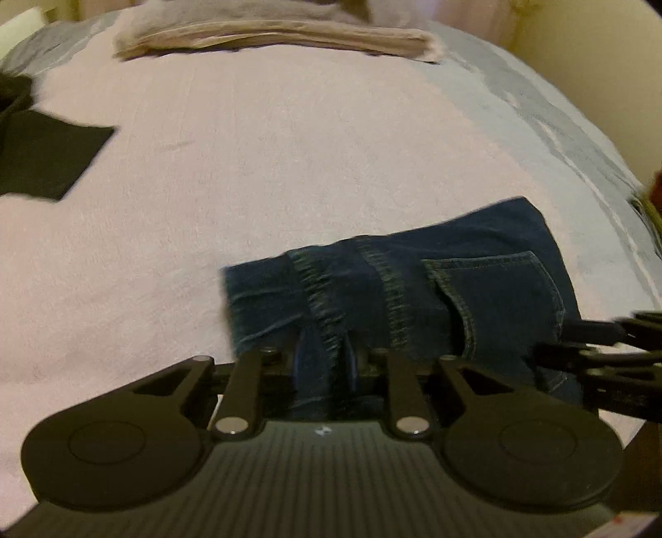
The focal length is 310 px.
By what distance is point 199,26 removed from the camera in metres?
0.418

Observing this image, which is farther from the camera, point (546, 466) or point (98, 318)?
point (98, 318)

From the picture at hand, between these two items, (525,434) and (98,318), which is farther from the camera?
(98,318)

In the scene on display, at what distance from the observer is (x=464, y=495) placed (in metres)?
0.043

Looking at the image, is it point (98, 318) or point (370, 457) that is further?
point (98, 318)

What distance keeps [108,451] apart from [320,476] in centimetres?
4.7

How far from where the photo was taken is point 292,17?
47.1cm

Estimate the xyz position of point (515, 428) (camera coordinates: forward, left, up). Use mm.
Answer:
(57, -44, -37)

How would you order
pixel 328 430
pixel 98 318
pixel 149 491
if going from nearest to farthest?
1. pixel 149 491
2. pixel 328 430
3. pixel 98 318

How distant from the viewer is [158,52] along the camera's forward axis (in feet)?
1.448

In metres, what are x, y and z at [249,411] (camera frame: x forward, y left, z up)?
(0.068, 0.020, -0.034)

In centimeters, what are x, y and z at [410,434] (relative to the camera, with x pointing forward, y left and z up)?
(6.1, -1.8, -3.7)

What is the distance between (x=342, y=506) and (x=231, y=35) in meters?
0.676

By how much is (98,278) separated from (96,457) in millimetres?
199

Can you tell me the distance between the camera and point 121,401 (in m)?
0.063

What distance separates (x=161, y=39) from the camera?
41.3cm

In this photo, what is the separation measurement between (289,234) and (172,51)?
54.9cm

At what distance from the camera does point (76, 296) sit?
6.91 inches

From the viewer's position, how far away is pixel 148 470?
4.5 cm

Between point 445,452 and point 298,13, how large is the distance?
0.713 metres

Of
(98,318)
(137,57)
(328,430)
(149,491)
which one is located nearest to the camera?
(149,491)

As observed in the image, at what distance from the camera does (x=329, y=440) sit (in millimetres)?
61
